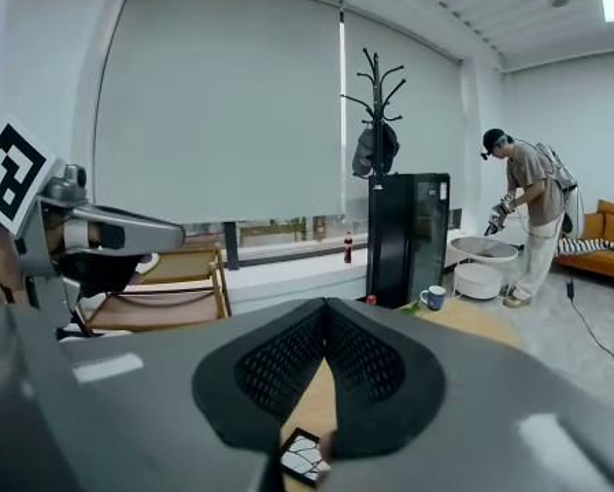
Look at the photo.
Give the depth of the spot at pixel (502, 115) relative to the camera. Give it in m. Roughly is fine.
1.63 m
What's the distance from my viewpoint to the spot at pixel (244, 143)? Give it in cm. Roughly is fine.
117 cm
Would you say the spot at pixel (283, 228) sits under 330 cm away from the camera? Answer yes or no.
Yes
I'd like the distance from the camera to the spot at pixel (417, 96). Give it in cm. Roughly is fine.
140 cm
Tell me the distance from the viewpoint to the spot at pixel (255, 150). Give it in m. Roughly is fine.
1.20 m
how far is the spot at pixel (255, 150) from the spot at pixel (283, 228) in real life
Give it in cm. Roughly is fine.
59 cm
